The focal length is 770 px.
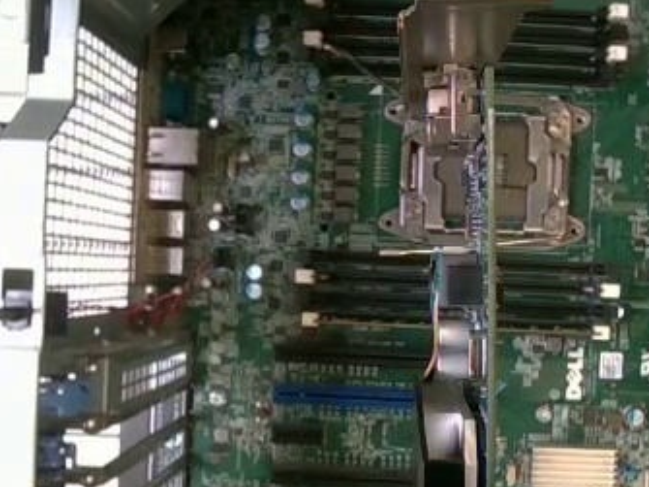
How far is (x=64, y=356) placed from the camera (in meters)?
0.278

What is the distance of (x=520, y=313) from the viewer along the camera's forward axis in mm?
371

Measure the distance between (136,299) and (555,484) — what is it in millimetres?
221

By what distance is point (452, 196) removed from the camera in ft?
1.235

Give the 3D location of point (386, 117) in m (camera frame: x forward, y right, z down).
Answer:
(0.384, 0.031, -0.062)

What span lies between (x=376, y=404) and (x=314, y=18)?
7.55 inches

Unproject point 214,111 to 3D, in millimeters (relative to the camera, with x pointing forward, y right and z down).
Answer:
(395, -54, -66)

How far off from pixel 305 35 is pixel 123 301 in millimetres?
150

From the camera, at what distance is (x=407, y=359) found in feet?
1.235

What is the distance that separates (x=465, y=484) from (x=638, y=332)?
0.265 metres

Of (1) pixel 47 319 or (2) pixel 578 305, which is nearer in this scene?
(1) pixel 47 319

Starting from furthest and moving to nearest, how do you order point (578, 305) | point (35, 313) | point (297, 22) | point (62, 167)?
point (297, 22), point (578, 305), point (62, 167), point (35, 313)

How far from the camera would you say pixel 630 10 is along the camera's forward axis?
0.373 metres

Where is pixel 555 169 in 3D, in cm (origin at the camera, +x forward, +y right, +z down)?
(37.2, 11.4, -3.6)

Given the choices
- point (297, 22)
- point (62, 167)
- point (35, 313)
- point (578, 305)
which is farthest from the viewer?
point (297, 22)

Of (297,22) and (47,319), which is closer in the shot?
(47,319)

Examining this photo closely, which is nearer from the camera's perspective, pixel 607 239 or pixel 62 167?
pixel 62 167

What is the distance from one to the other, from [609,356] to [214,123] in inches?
8.91

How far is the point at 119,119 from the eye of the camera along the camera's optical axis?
33.9 cm

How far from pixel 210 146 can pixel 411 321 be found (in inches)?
5.16

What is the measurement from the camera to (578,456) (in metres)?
0.365

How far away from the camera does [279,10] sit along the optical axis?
0.393 m

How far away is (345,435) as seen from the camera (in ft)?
1.250
